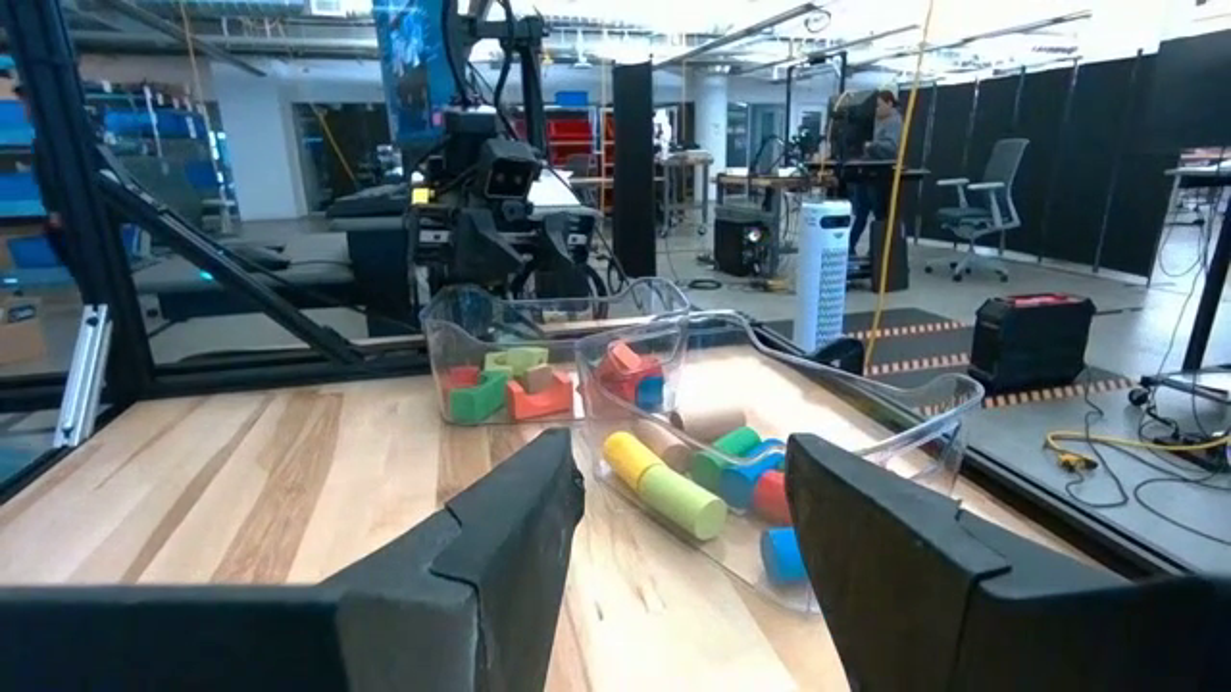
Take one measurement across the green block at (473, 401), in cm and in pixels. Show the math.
True size ≈ 6.0 cm
Edge pixels: (450, 415), (505, 383)
Size in pixels = √((505 − 450)² + (415 − 383)²) = 64 px
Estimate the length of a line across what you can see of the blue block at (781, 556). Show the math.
True size ≈ 3.1 cm
Edge pixels: (774, 529), (789, 583)
Size in pixels = √((789 − 774)² + (583 − 529)²) = 56 px
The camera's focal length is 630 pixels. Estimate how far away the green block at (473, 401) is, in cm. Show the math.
Depth = focal length × true size / size in pixels = 630 × 6.0 / 64 = 59.1 cm
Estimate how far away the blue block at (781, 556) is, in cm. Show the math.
Depth = focal length × true size / size in pixels = 630 × 3.1 / 56 = 34.9 cm
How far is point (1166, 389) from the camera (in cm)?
287.1
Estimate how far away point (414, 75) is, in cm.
123.4
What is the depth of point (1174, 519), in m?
1.931
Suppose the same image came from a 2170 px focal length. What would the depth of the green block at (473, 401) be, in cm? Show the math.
Depth = focal length × true size / size in pixels = 2170 × 6.0 / 64 = 203.4 cm
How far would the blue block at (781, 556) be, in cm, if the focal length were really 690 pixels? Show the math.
Depth = focal length × true size / size in pixels = 690 × 3.1 / 56 = 38.2 cm
